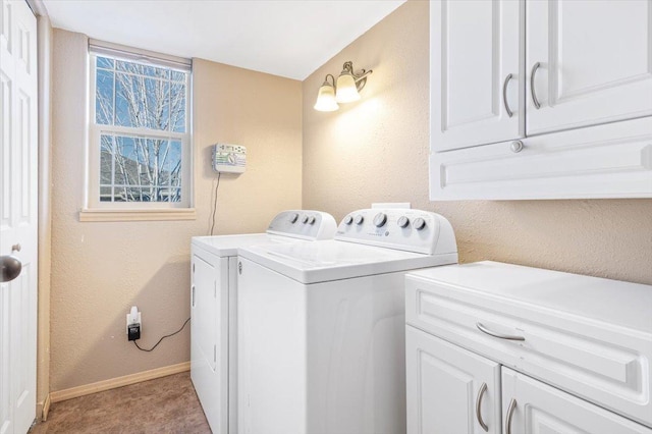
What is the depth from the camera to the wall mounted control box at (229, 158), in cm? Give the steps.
Opposite edges: (212, 158), (246, 158)
Physical size across the view ≈ 25.2 cm
Size in pixels = 246 − 212 = 34 px
Focal length ≈ 330 px
Distance from the camera = focal length × physical size ÷ size in pixels = 330 × 25.2 ÷ 34 = 244.6 cm
